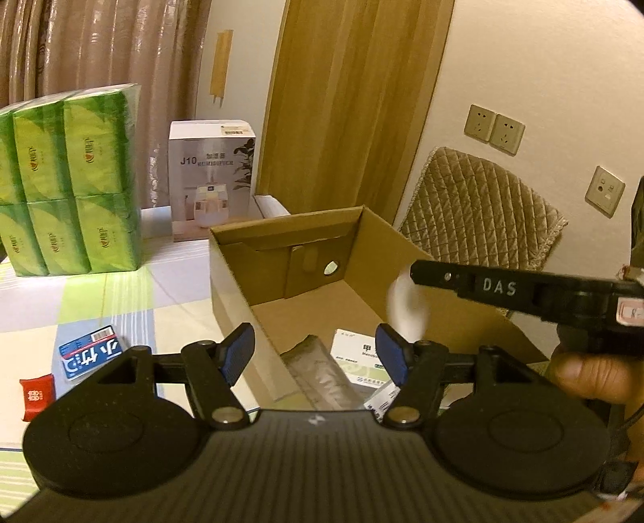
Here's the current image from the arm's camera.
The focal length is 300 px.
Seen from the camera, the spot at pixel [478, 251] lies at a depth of 0.666 m.
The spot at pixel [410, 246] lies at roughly 0.341 m from the camera.
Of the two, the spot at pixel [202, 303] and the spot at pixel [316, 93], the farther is the spot at pixel [316, 93].
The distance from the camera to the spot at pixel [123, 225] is 0.343 m.
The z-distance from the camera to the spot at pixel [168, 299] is 0.364 m.
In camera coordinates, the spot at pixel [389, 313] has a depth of 0.394 m.
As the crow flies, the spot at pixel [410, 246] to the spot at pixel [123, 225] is 0.370 m.
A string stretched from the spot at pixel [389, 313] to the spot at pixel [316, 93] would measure 0.475 m.
